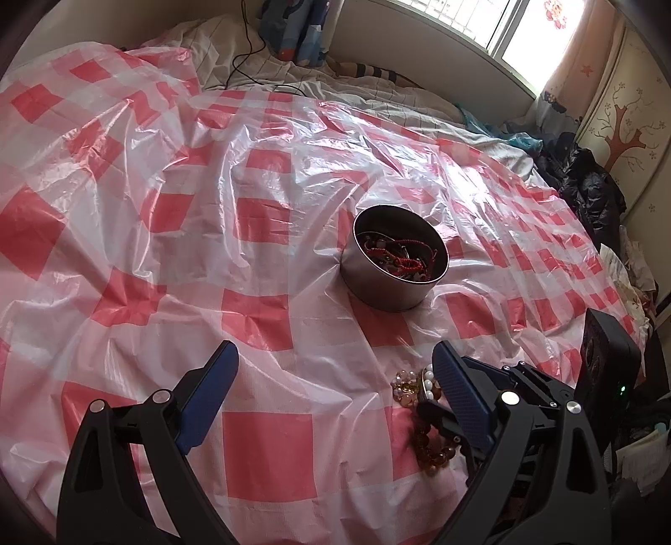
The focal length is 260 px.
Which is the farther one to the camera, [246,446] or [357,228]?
[357,228]

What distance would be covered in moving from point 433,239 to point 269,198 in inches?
6.93

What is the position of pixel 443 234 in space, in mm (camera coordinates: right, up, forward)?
(144, 50, 315)

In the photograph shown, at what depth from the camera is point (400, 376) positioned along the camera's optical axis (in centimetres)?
18.6

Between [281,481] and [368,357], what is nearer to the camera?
[281,481]

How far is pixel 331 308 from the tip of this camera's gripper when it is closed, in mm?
78

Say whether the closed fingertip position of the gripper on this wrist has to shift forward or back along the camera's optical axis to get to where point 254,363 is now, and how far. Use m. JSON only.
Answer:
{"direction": "forward", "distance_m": 0.021}

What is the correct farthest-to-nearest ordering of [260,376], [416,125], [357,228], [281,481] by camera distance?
[416,125], [357,228], [260,376], [281,481]

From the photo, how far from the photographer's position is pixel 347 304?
0.719 feet

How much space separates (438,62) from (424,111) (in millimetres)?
377

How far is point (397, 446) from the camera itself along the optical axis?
14.1 centimetres

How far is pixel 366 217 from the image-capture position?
25.0 cm

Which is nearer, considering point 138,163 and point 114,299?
point 114,299

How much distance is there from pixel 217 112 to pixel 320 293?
1.160ft

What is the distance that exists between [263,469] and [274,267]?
0.163m

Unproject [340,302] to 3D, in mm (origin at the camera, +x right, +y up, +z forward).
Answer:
(6, -25, 216)

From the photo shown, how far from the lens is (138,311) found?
0.154 m

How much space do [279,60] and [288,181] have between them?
24.88 inches

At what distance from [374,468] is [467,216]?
39.9cm

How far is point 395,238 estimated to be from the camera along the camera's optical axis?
27.2 cm

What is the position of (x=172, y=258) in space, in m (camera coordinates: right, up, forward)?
(-0.138, 0.013, 0.191)

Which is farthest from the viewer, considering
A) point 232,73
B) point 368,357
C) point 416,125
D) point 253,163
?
point 416,125

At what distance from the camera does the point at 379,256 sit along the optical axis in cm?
24.3

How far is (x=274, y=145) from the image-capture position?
0.327m

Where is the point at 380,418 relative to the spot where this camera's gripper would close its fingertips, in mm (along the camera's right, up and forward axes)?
(32, -62, 21)

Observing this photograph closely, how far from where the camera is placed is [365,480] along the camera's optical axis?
0.387 ft

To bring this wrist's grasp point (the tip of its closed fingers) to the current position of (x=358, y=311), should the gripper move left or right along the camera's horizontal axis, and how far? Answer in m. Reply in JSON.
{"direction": "right", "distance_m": 0.022}
